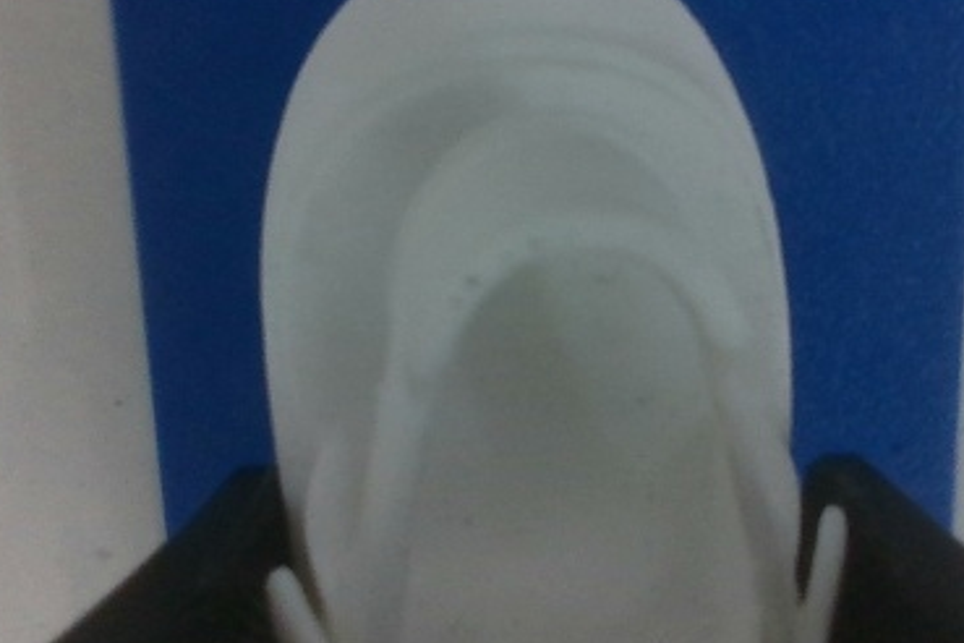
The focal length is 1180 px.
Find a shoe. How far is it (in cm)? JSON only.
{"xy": [523, 307], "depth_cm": 12.5}
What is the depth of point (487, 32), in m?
0.131
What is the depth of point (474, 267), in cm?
12.6
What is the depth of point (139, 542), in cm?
15.7
